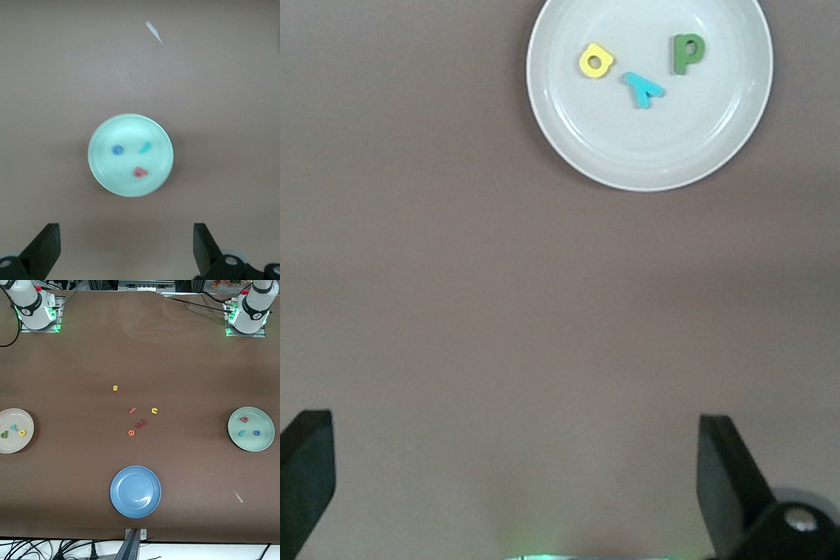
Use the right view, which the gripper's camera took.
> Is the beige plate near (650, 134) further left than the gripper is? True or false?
false
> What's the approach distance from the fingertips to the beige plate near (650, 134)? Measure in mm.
379 millimetres
